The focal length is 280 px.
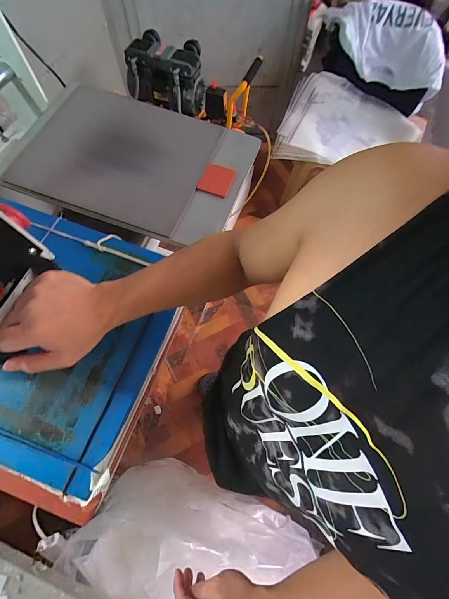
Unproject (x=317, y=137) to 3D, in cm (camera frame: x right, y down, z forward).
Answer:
(48.4, -83.7, 145.9)

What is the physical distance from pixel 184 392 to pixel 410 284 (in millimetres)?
1299

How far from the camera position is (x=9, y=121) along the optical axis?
0.89 metres

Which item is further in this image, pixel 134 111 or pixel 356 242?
pixel 134 111

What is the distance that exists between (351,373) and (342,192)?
0.460ft

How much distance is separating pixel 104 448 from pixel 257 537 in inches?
20.22

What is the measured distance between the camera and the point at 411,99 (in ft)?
4.50

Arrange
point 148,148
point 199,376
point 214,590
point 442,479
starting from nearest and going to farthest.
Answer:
point 442,479
point 214,590
point 148,148
point 199,376

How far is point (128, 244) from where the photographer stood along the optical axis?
1.763 feet

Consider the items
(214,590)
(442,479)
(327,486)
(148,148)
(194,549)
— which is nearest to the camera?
(442,479)

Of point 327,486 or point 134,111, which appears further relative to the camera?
point 134,111

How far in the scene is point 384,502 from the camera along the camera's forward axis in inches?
7.54

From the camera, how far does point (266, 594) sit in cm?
36.1

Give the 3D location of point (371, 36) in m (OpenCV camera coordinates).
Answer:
(0.668, -1.190, 1.285)

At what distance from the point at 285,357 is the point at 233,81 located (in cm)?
198.3

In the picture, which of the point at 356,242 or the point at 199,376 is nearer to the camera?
the point at 356,242

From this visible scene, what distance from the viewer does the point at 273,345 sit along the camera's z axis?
261mm

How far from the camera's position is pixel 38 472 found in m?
0.40

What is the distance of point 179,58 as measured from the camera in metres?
1.00

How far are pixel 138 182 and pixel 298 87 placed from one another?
1.14 metres

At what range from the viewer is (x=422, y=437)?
0.17 m

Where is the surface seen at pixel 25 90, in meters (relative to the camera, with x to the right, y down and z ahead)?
(-0.566, -0.592, 0.812)

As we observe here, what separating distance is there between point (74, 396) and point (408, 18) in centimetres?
195.1
